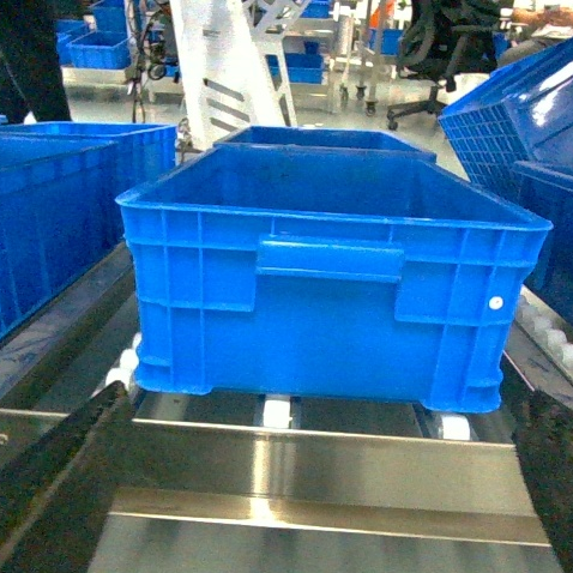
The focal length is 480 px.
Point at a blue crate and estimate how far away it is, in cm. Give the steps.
Pixel: (315, 272)
Edge pixels: (134, 262), (519, 287)
Apparent span = sqrt((519 - 134)^2 + (287 - 262)^2) = 386 px
Actual span ≈ 28.8 cm
Distance = focal length * actual span / apparent span = 480 * 28.8 / 386 = 35.8 cm
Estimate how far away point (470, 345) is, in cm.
37.8
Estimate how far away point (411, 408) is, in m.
0.418
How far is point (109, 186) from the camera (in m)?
0.742
